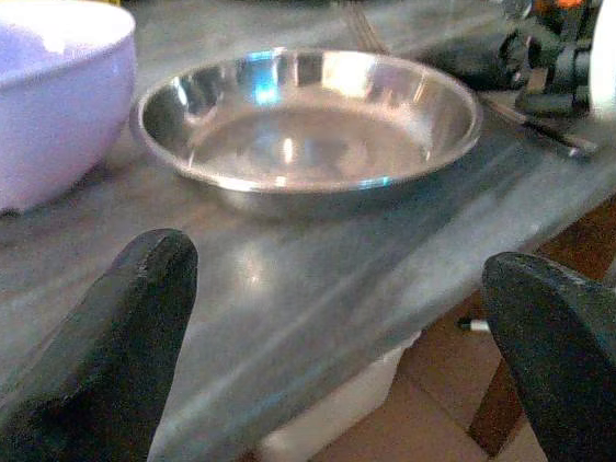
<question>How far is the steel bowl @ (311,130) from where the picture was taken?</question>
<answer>Around 23.6 cm.</answer>
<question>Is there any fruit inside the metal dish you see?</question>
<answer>No, the metal dish is empty.</answer>
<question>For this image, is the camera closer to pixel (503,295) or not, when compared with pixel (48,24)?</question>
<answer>Yes.</answer>
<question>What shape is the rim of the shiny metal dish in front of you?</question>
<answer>Round</answer>
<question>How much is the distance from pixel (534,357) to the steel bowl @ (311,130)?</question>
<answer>Around 17.8 cm.</answer>
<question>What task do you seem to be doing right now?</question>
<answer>I seem to be reaching with an open gripper toward dishes on a counter, perhaps to pick one up.</answer>
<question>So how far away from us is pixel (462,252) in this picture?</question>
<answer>Around 16.7 cm.</answer>
